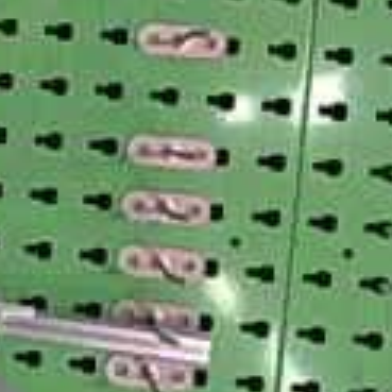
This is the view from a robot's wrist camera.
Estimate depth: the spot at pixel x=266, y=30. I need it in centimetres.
63.7 cm
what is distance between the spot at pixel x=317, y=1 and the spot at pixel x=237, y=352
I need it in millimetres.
321 mm
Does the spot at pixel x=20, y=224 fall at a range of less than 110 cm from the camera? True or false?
True
